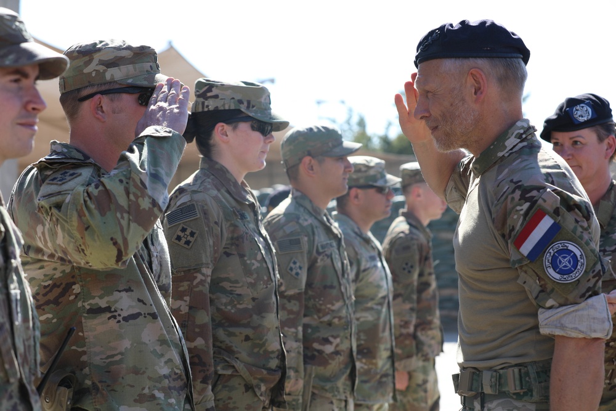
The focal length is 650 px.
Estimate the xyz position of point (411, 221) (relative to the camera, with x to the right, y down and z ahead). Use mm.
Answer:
(1113, 173, 7012)

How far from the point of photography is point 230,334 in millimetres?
3422

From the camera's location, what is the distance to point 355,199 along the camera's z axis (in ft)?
21.0

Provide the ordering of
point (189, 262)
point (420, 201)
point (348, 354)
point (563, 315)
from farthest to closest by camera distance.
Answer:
1. point (420, 201)
2. point (348, 354)
3. point (189, 262)
4. point (563, 315)

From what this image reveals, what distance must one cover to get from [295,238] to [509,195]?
249 centimetres

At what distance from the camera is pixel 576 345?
221 centimetres

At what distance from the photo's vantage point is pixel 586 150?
3691mm

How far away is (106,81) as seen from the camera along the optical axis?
8.46ft

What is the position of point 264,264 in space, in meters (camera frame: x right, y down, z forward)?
(-0.24, 0.32, 3.55)

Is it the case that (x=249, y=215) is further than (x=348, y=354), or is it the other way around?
(x=348, y=354)

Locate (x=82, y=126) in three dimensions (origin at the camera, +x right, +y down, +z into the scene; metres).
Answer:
(-0.90, -0.32, 2.59)

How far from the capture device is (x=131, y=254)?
2.20 meters

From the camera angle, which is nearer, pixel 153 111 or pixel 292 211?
pixel 153 111

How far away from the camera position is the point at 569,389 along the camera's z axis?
7.20 feet

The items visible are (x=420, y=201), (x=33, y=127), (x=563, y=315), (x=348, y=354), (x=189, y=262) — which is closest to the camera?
(x=33, y=127)

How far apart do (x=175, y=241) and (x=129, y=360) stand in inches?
43.7

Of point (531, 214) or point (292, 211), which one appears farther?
point (292, 211)

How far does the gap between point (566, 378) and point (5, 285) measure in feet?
5.86

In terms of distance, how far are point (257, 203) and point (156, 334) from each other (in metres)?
1.60

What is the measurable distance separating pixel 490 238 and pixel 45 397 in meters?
1.69

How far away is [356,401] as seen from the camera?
534 centimetres

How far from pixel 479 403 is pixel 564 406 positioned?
331 mm

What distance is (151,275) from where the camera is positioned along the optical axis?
2.48 m
